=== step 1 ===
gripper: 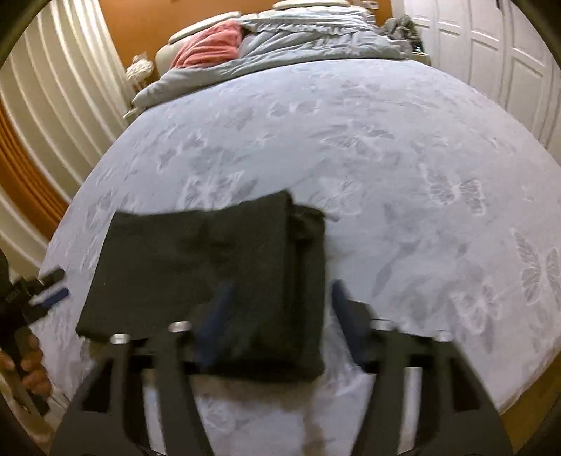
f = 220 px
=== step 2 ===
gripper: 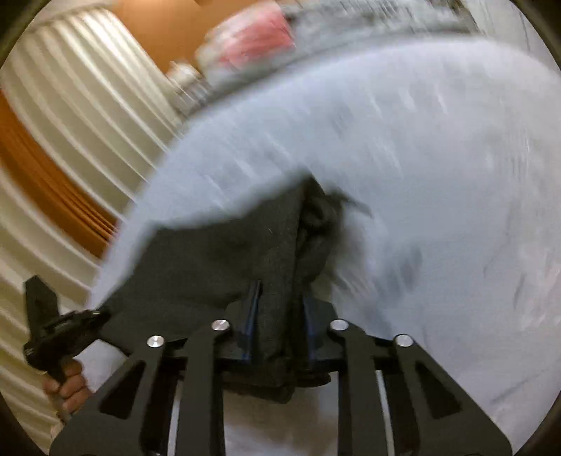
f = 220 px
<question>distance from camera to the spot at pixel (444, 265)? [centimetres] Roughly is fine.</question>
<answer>Approx. 11 centimetres</answer>
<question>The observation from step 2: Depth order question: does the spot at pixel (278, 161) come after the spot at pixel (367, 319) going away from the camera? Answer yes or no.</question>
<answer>Yes</answer>
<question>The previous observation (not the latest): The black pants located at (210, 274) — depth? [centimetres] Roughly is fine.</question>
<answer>Approx. 21 centimetres</answer>
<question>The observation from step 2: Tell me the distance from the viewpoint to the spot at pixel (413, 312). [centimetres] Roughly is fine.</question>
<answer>Approx. 10 centimetres</answer>
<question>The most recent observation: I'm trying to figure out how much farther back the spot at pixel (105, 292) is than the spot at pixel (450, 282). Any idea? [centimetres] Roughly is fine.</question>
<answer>Approx. 21 centimetres</answer>
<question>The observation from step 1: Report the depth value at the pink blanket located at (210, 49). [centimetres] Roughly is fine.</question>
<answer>Approx. 82 centimetres</answer>
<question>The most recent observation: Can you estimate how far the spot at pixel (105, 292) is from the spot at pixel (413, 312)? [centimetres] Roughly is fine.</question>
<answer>Approx. 47 centimetres</answer>
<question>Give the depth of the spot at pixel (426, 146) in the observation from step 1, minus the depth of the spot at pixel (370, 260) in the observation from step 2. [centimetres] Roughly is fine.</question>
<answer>14 centimetres</answer>
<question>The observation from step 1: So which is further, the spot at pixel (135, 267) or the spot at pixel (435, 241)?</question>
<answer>The spot at pixel (135, 267)</answer>
